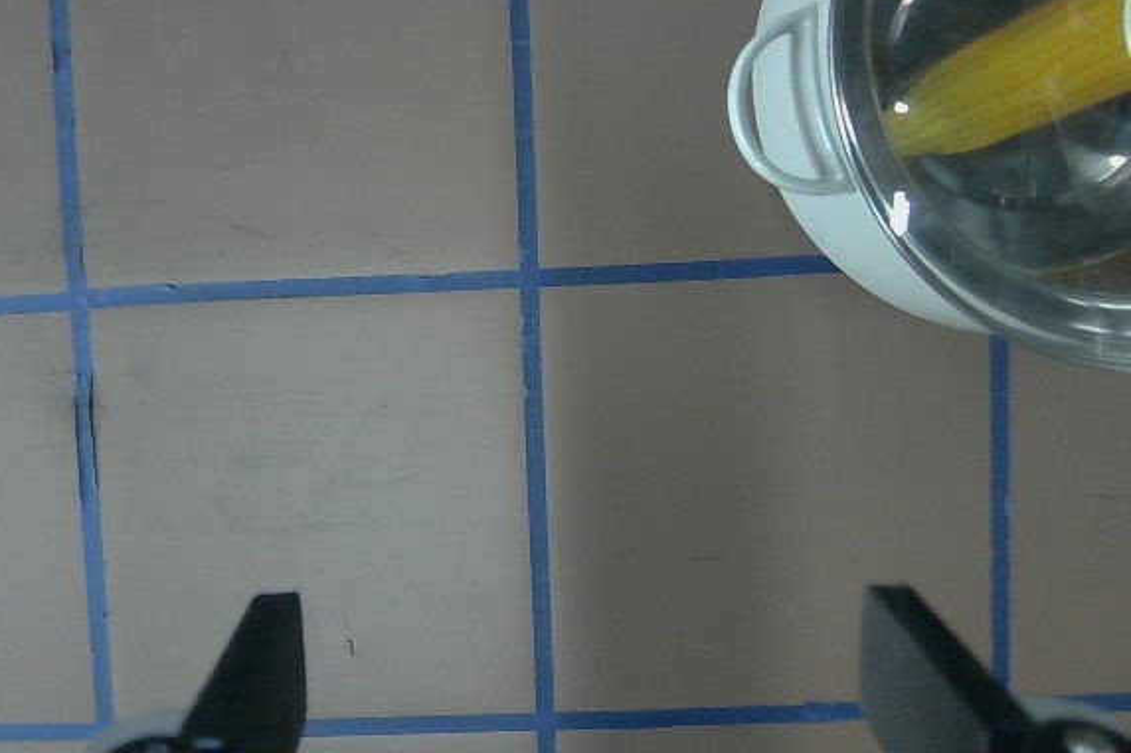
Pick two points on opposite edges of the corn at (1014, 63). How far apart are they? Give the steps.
Real span: about 4.4 cm
Edge pixels: (999, 28), (1041, 124)
Span in pixels = sqrt((1041 - 999)^2 + (124 - 28)^2) = 105 px
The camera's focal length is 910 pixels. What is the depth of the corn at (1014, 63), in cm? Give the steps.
Depth = focal length * real span / span in pixels = 910 * 4.4 / 105 = 38.1 cm
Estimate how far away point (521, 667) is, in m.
0.487
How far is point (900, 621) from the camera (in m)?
0.132
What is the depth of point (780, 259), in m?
0.471
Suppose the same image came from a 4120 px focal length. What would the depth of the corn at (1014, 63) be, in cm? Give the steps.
Depth = focal length * real span / span in pixels = 4120 * 4.4 / 105 = 172.6 cm
